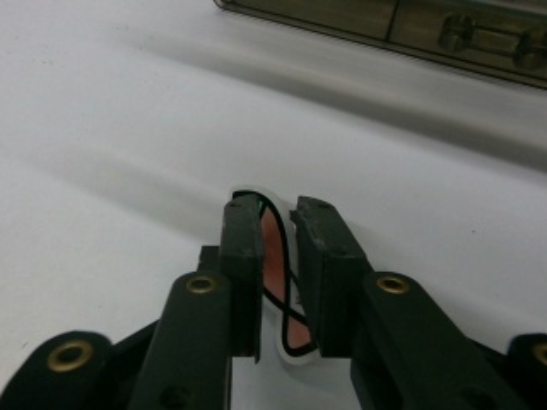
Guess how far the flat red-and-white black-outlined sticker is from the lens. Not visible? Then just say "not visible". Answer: Approximately 9.7 cm.
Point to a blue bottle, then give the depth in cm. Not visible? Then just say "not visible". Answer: not visible
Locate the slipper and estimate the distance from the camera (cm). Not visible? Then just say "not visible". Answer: not visible
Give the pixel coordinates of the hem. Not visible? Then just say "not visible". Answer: not visible
